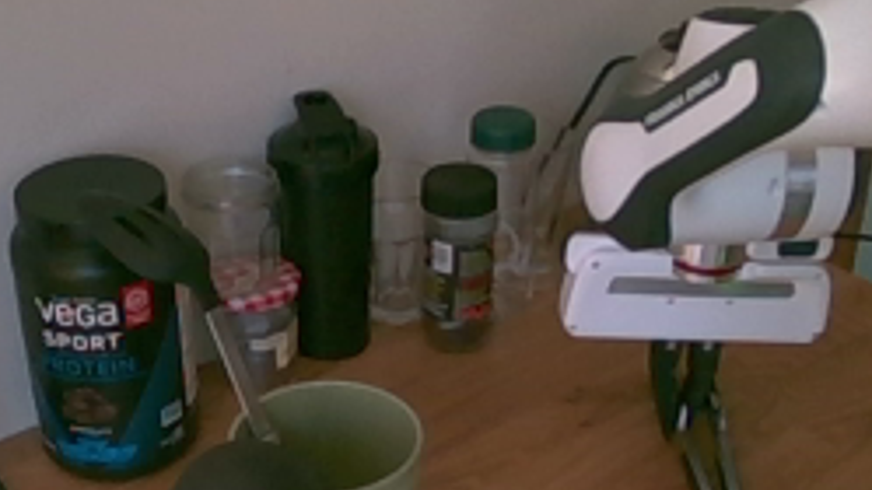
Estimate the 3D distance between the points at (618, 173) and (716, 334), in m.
0.247
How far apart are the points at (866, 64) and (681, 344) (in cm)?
41.5
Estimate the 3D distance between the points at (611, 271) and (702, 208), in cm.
17.4
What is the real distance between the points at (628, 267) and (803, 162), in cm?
19.0
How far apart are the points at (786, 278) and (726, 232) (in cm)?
17.5
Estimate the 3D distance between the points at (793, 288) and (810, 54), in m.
0.371
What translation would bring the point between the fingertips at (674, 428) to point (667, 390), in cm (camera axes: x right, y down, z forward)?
-1.3, -3.3, -3.1
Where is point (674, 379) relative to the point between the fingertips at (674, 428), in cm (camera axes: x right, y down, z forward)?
-0.9, -4.2, -3.6
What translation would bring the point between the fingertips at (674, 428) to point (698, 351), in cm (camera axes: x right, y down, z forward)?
0.7, -6.4, -4.9
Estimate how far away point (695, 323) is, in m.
1.038
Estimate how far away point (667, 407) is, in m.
1.085
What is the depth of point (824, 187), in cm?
85.7
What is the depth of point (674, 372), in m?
1.069
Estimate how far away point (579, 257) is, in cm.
102.6
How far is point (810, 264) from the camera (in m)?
1.003
